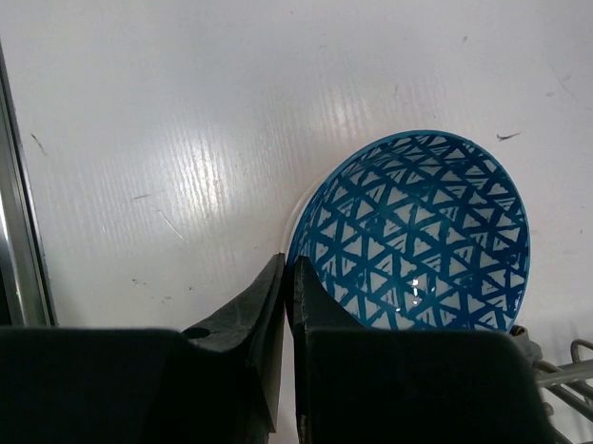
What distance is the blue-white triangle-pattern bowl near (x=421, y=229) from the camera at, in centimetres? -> about 19.3 centimetres
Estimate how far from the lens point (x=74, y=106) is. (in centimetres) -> about 24.5 centimetres
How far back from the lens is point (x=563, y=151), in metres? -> about 0.235 metres
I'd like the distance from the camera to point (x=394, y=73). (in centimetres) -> about 23.8 centimetres
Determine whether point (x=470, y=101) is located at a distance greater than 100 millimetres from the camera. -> yes
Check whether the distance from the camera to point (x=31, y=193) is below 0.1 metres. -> no
